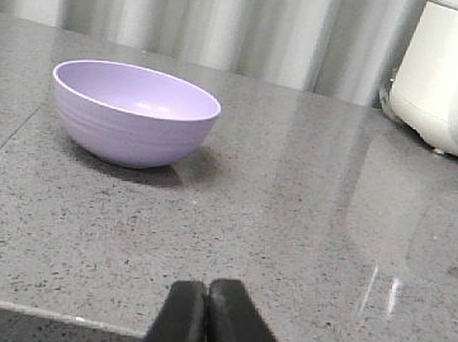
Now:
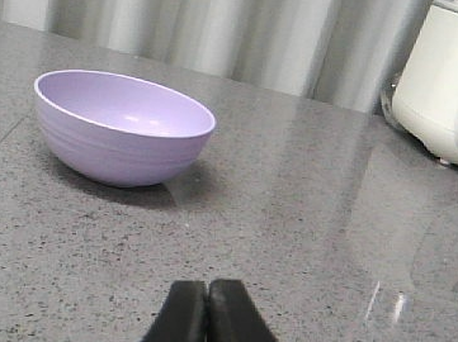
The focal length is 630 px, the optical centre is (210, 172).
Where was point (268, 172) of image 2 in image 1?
[270, 158]
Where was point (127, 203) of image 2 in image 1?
[138, 182]
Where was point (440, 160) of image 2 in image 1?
[435, 149]
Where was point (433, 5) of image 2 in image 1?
[429, 2]
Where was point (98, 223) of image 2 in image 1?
[112, 199]
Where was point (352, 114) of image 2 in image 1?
[351, 107]
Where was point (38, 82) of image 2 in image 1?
[57, 71]
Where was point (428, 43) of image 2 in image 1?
[423, 38]
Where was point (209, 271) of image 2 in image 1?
[215, 242]
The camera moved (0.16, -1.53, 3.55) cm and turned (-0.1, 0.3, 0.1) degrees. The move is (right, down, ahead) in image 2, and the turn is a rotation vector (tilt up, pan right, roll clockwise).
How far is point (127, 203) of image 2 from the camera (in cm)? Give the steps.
Match in image 1: (138, 182)
Lens distortion: small
Without the rotation = (138, 182) rotated by (0.1, -0.3, -0.1) degrees = (135, 181)
Parallax in y = 181 − 203 = -22 px
Pixels from centre = 181 − 172 = 9 px
Depth = (focal length × move down − pixels from centre × move ahead) ÷ parallax = (630 × (-1.53) − 9 × 3.55) ÷ (-22) = (-963.9 − 31.95) ÷ (-22) = -995.85 ÷ (-22) = 45.3 cm
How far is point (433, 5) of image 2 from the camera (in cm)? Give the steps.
Match in image 1: (429, 2)
Lens distortion: small
Without the rotation = (429, 2) rotated by (0.1, -0.3, -0.1) degrees = (425, 1)
Parallax in x = 425 − 433 = -8 px, too small to triangulate
Depth by eye ≈ 78.8 cm
